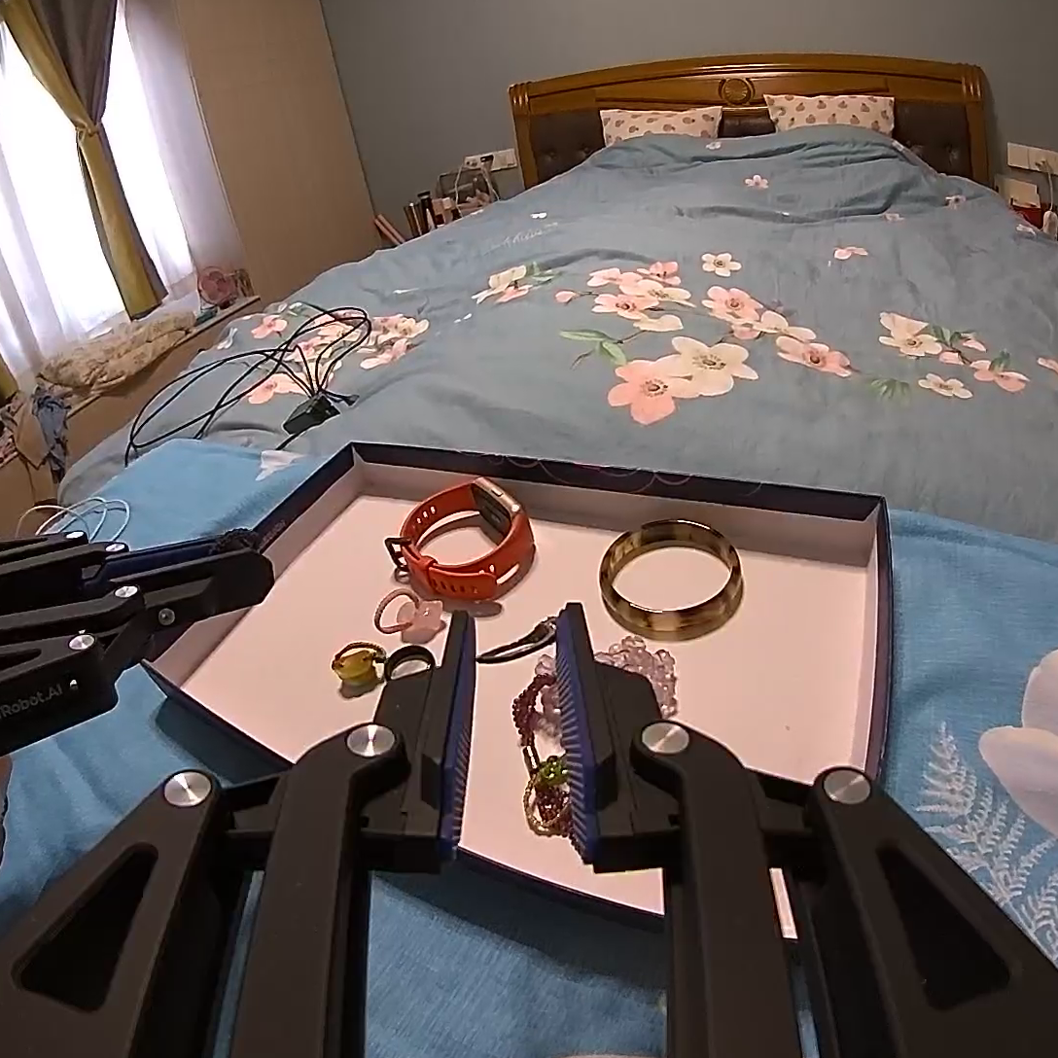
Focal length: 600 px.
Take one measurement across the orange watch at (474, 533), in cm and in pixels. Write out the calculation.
Real span ~ 6.0 cm
Opposite edges: (423, 585), (511, 497)
Apparent span = sqrt((511 - 423)**2 + (585 - 497)**2) = 124 px
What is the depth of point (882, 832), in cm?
5.4
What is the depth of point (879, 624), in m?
0.185
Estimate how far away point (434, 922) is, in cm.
15.2
